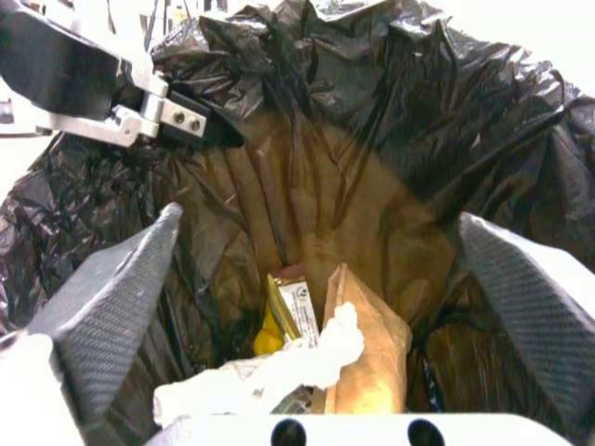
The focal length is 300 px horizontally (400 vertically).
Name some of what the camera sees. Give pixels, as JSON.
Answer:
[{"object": "crumpled white tissue", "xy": [290, 373]}, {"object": "yellow wrapper", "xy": [270, 335]}, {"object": "brown paper bag", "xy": [365, 353]}, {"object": "foil packet", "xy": [298, 305]}]

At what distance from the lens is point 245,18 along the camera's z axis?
0.563 ft
